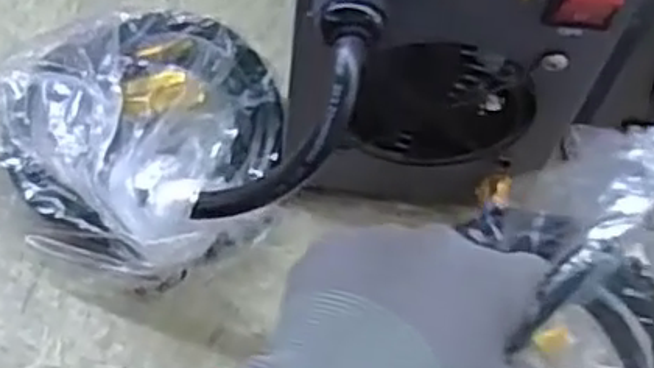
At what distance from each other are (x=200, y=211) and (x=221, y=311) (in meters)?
0.09

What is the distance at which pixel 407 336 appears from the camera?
11.62 inches

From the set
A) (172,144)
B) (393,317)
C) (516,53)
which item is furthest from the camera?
(172,144)

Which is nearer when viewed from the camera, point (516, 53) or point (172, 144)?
point (516, 53)

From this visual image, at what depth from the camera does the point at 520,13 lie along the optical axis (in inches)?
13.81

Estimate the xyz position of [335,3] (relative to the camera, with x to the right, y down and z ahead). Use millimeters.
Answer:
(3, -63, 327)

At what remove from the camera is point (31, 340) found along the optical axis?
43.9cm

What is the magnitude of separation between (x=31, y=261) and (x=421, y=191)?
0.646 feet

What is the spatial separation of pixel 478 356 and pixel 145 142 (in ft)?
0.59

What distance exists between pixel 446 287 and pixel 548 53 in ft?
0.38

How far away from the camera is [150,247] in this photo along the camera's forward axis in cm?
38.2

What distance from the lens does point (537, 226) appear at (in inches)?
14.33

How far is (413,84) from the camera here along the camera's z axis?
0.41 meters

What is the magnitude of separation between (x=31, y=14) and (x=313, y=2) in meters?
0.26

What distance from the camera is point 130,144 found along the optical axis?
401 millimetres

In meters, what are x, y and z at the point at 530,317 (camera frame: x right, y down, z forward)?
(0.068, 0.045, 0.318)

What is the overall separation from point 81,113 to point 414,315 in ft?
0.61

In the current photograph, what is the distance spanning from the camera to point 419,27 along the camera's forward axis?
0.35 metres

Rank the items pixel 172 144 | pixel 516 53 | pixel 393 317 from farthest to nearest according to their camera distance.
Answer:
1. pixel 172 144
2. pixel 516 53
3. pixel 393 317

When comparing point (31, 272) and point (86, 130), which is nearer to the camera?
point (86, 130)

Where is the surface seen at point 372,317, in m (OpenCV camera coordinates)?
(0.015, 0.042, 0.300)

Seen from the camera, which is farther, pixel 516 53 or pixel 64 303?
pixel 64 303

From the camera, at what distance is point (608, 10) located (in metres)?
0.34
